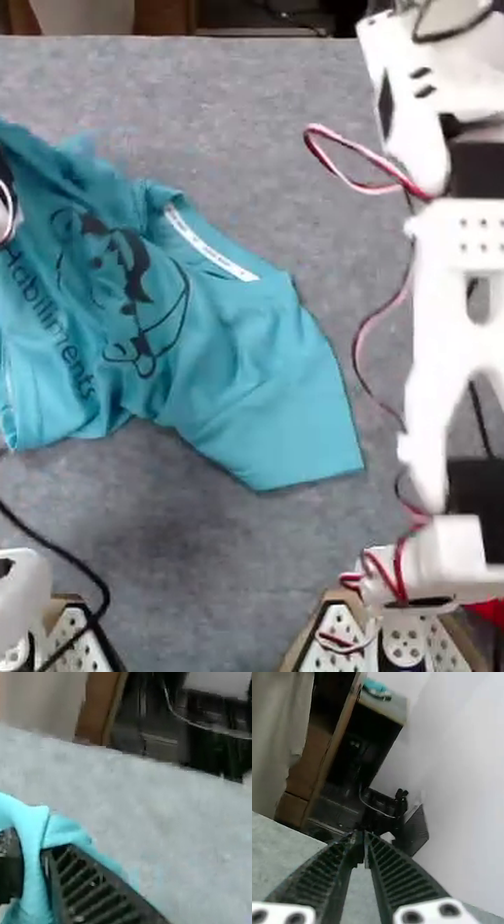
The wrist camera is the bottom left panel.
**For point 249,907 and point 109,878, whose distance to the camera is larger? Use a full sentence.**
Depth comparison of point 249,907 and point 109,878: the farther is point 249,907.

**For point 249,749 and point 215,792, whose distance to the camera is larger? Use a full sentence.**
Depth comparison of point 249,749 and point 215,792: the farther is point 249,749.

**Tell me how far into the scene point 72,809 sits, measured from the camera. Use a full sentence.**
Along the camera's viewing axis, point 72,809 is 0.359 m out.

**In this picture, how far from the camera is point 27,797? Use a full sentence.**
Along the camera's viewing axis, point 27,797 is 0.358 m out.

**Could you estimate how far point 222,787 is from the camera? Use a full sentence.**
Point 222,787 appears at a camera distance of 0.408 m.

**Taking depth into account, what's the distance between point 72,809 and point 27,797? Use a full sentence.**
Point 72,809 and point 27,797 sit about 0.037 m from each other.

